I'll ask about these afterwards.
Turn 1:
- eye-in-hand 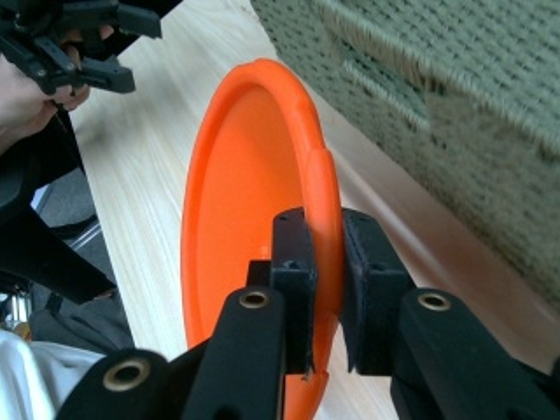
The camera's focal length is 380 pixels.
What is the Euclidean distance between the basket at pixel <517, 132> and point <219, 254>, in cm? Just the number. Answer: 15.9
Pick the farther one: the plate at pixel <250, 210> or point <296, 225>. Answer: plate at pixel <250, 210>
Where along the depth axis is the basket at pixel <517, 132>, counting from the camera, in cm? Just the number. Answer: 13.4
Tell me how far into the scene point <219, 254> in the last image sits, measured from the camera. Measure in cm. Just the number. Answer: 22.3
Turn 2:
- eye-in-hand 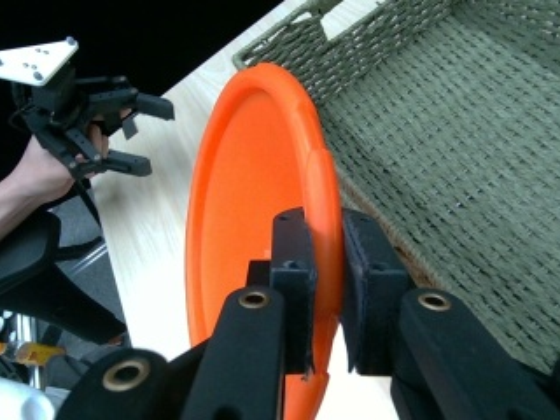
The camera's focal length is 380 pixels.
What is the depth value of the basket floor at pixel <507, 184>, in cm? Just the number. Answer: 30.7
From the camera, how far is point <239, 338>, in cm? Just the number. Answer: 6.2
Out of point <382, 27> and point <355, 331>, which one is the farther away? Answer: point <382, 27>
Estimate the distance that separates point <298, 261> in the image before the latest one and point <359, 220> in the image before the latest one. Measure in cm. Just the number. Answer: 2.7
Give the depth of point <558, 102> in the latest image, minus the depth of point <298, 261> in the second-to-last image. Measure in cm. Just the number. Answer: 24.3
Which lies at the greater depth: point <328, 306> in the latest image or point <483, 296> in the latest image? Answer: point <483, 296> in the latest image
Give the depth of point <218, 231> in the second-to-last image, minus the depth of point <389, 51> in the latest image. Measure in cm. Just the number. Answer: -18.8
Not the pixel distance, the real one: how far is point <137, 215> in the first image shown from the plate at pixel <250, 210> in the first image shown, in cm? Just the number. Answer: 21.6
